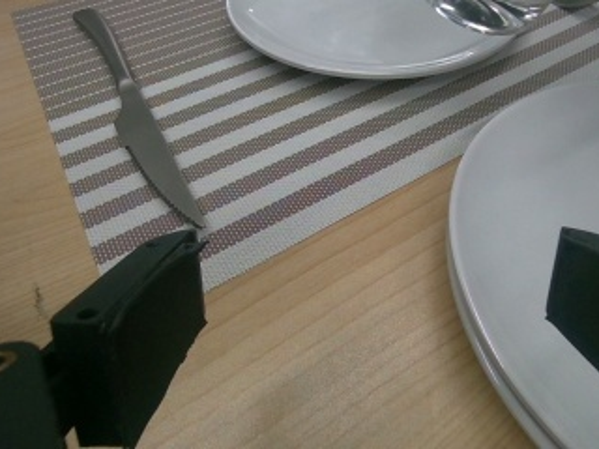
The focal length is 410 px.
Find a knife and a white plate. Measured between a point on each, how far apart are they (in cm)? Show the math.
Knife: at (139, 133), depth ≈ 21.4 cm
White plate: at (341, 38), depth ≈ 26.5 cm
Offset across the image ≈ 13.1 cm
Depth offset = 26.5 − 21.4 = 5.1 cm
Straight-line distance = √(offset across the image² + depth offset²) = √(13.1² + 5.1²) = 14.1 cm
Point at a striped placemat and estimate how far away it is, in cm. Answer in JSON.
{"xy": [296, 143], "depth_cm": 21.3}
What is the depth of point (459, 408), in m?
0.137
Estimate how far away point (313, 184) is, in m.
0.197
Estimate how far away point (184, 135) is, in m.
0.219
